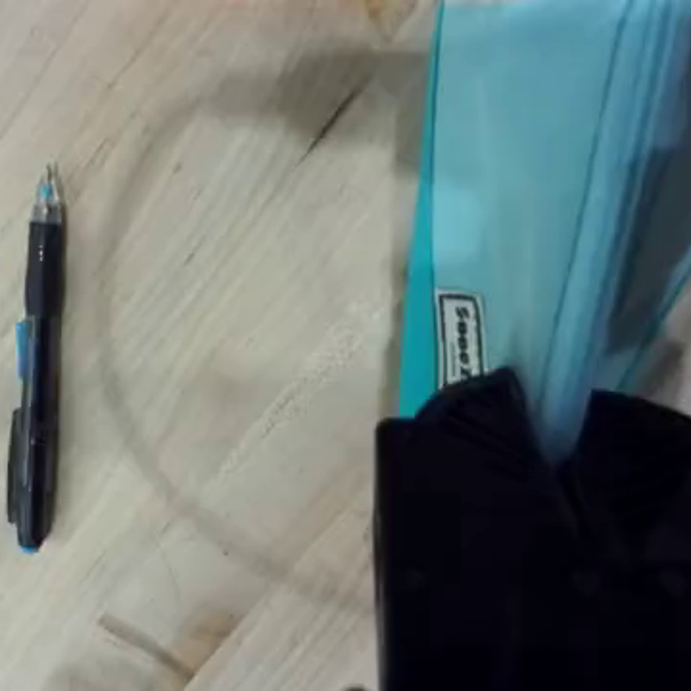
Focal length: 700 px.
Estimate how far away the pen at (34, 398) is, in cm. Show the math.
Real size: about 14.4 cm
Edges: (28, 551), (45, 174)
Size in pixels = sqrt((45 - 28)^2 + (551 - 174)^2) = 377 px
Depth = focal length * real size / size in pixels = 700 * 14.4 / 377 = 26.7 cm
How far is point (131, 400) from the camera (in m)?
0.270
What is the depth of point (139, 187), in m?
0.256
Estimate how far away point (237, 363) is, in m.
0.265
